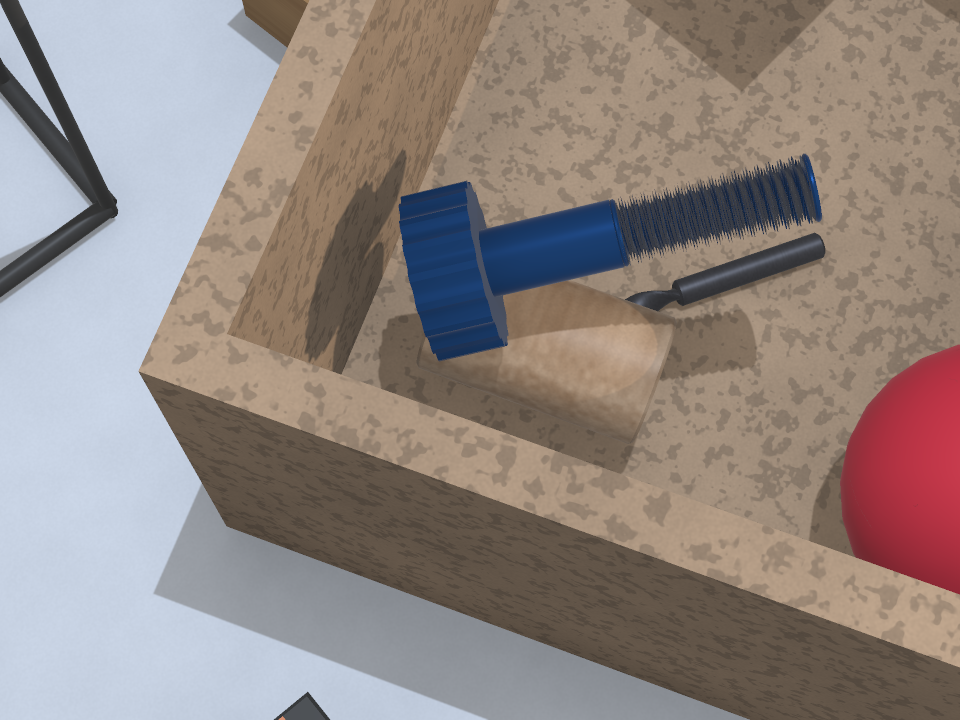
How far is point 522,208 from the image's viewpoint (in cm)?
46.9

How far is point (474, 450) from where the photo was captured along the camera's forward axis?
12.81 inches

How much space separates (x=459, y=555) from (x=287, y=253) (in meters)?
0.075

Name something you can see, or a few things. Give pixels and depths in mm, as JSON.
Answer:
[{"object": "bolt", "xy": [568, 244], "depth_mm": 388}]

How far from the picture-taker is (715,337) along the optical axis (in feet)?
1.499

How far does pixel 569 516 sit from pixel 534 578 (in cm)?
5.3

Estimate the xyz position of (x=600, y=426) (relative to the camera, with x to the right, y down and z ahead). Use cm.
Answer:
(2.9, 1.6, 42.5)

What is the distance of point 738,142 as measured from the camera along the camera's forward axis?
1.560ft

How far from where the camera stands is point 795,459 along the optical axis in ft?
1.464

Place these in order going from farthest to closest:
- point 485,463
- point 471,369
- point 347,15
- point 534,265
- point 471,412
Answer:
point 471,412 → point 471,369 → point 534,265 → point 347,15 → point 485,463

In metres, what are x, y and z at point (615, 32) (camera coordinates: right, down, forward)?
(0.037, -0.090, 0.487)

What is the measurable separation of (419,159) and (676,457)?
10.1 centimetres

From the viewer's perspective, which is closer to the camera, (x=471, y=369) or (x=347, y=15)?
(x=347, y=15)

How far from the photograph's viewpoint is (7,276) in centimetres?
45.9

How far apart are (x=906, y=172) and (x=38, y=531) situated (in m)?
0.245

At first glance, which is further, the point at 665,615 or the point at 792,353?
the point at 792,353

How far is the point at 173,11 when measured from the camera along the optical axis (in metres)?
0.493

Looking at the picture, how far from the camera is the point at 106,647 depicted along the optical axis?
434mm
